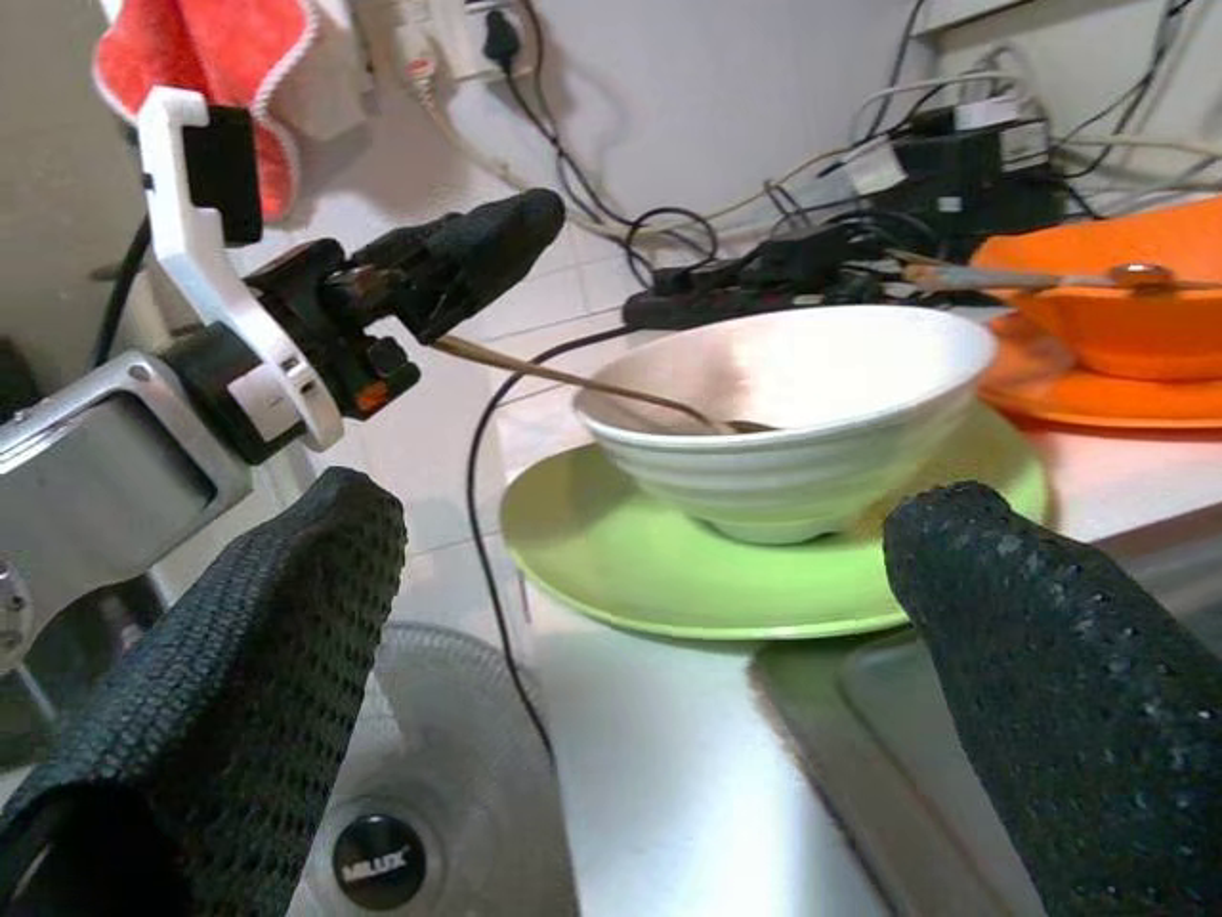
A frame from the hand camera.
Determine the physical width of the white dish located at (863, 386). 11.9 cm
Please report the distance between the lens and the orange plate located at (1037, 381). 37.9 cm
